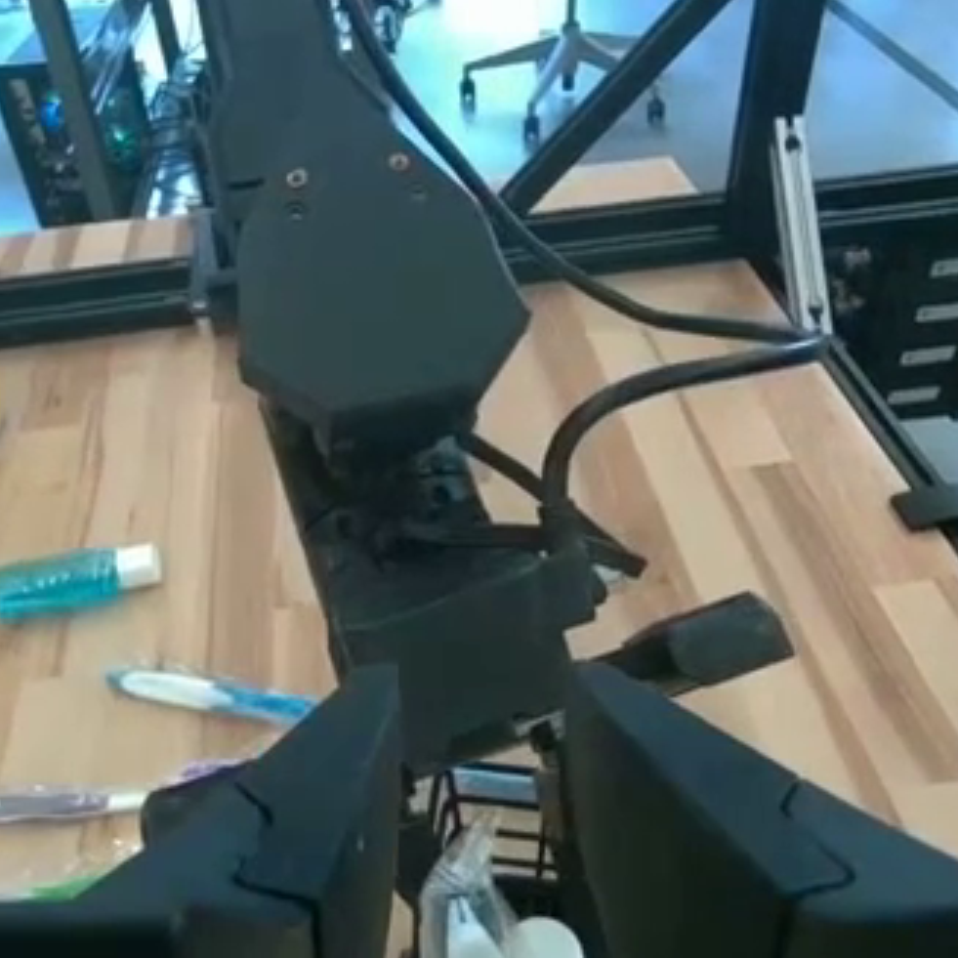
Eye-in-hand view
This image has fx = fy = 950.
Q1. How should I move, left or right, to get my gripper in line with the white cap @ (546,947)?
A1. right

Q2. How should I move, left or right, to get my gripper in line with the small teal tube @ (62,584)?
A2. left

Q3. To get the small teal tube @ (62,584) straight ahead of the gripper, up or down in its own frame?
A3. down

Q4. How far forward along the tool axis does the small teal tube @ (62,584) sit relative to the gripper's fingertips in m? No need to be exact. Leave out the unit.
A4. 0.37

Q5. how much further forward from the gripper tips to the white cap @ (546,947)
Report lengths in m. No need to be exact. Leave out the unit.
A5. 0.10

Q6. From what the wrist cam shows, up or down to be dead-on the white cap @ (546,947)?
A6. down

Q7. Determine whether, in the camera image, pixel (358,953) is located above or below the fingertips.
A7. below

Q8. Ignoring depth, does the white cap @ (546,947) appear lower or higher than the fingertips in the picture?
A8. lower

